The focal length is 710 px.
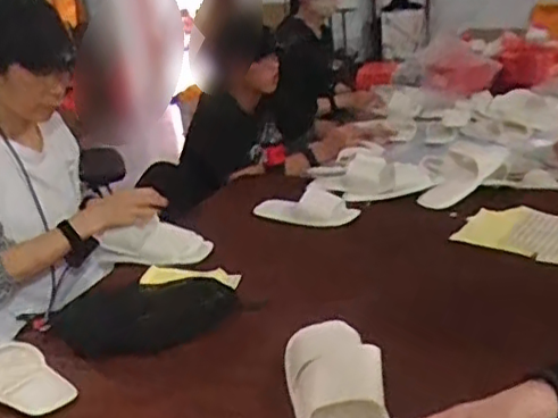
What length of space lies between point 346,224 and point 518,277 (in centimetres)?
36.6

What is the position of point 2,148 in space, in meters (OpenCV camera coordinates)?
(-0.540, -0.119, 1.408)

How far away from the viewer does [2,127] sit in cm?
144.1

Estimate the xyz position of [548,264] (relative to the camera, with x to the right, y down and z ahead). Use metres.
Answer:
(0.484, 0.099, 1.249)

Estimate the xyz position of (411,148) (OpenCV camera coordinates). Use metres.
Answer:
(0.416, -0.190, 2.192)

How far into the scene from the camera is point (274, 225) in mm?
1522

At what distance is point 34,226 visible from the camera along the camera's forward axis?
4.718ft

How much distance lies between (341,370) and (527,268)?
57.8cm

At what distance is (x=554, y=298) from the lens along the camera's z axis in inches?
52.37

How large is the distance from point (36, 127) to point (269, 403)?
87.3 centimetres

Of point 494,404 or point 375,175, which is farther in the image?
point 375,175

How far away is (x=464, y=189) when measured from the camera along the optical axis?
158.1cm

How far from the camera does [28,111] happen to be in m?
1.42

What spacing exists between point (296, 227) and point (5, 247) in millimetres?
567

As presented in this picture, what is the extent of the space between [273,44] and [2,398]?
1.50m

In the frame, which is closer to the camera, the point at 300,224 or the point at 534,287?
the point at 534,287

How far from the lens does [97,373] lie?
3.522ft

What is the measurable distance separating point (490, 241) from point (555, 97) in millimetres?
1436

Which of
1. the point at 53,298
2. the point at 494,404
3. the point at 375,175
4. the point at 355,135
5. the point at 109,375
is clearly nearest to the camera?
the point at 494,404

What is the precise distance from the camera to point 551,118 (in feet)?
7.75

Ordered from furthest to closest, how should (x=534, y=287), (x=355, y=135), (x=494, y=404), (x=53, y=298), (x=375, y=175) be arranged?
(x=355, y=135), (x=375, y=175), (x=53, y=298), (x=534, y=287), (x=494, y=404)

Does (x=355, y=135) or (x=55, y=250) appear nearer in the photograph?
(x=55, y=250)

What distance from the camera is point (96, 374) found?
1.06 meters
